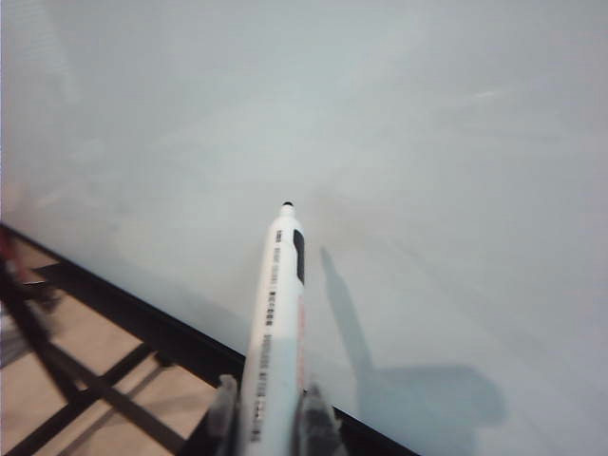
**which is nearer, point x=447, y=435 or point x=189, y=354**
point x=447, y=435

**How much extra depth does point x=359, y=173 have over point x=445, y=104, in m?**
0.04

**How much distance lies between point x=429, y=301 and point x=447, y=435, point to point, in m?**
0.10

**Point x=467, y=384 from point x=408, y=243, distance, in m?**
0.09

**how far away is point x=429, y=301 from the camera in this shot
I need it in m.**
0.26

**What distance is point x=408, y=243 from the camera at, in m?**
0.26

